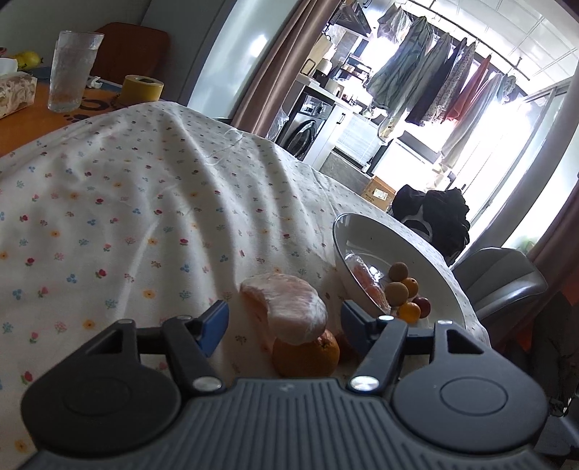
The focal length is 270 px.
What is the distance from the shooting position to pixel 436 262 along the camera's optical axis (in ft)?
1.607

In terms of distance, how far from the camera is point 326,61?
1.787 m

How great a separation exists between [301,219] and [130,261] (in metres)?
0.204

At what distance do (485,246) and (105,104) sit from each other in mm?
1540

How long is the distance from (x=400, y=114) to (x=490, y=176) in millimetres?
839

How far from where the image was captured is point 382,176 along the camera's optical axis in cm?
267.1

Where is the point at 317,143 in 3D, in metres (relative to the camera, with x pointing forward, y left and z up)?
(2.264, -0.284, 0.865)

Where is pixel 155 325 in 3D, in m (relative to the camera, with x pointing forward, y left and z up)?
(0.141, 0.077, -0.050)

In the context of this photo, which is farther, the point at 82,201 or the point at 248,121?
the point at 248,121

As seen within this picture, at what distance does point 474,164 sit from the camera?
1795 millimetres

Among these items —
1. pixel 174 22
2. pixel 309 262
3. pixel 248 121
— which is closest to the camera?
pixel 309 262

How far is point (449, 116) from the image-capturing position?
5.372 feet

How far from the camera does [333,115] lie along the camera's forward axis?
2.088 m

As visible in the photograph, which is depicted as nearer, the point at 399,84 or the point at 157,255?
the point at 157,255

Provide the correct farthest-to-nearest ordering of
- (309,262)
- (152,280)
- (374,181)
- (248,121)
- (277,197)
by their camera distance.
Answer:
(374,181) → (248,121) → (277,197) → (309,262) → (152,280)

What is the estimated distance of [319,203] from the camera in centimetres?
40.2

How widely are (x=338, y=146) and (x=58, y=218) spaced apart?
2.889m

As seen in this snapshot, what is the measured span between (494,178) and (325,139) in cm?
152.0

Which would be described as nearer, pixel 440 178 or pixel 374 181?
pixel 440 178

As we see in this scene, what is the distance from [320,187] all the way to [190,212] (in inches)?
11.11

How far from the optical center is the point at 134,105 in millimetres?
339

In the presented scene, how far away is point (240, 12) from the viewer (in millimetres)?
685

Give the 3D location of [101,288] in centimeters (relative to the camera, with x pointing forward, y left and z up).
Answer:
(13.8, 11.5, -2.9)
